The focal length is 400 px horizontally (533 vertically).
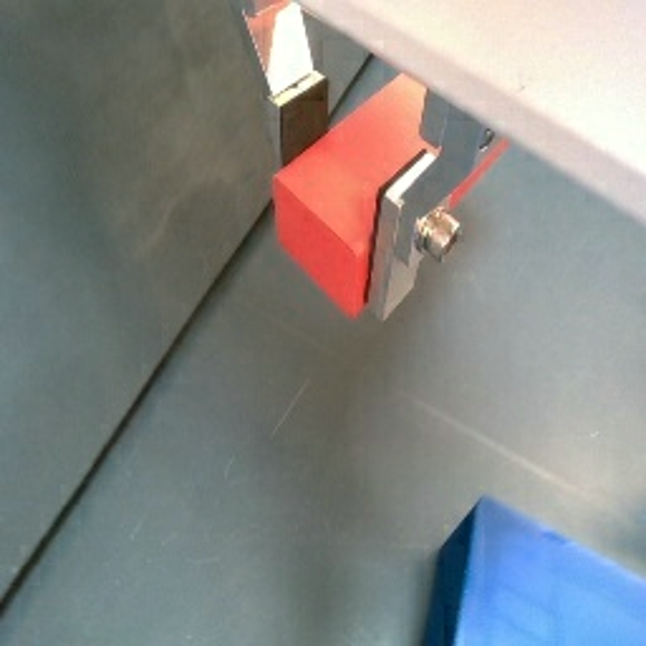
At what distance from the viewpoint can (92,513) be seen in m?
0.176

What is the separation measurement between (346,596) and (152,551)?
0.084m

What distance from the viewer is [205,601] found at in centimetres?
16.0

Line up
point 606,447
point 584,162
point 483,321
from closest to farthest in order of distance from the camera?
point 584,162
point 606,447
point 483,321

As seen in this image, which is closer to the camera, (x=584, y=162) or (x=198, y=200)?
(x=584, y=162)

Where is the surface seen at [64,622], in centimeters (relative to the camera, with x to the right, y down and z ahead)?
(-10.0, 8.9, 15.7)

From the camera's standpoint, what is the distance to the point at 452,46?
69 millimetres

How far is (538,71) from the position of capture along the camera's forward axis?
0.063 meters

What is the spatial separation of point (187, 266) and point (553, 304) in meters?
0.210

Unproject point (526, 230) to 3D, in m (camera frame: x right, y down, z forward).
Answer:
(0.138, -0.047, 0.258)

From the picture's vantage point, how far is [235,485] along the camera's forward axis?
0.595ft

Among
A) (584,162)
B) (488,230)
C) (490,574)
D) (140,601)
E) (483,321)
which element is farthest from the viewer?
(488,230)

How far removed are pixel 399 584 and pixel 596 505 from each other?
96mm

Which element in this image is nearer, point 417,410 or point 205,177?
point 417,410

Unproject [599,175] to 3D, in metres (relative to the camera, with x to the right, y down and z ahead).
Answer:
(0.044, -0.017, 0.060)

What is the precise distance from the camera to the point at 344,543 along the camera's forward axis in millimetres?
170

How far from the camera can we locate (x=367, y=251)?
127mm

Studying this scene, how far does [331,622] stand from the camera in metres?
0.157

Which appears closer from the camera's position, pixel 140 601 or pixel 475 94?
pixel 475 94

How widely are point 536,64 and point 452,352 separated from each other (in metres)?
0.162

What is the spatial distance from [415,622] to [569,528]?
7.7cm

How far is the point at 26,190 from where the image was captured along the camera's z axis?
168 millimetres

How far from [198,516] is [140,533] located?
0.025 m
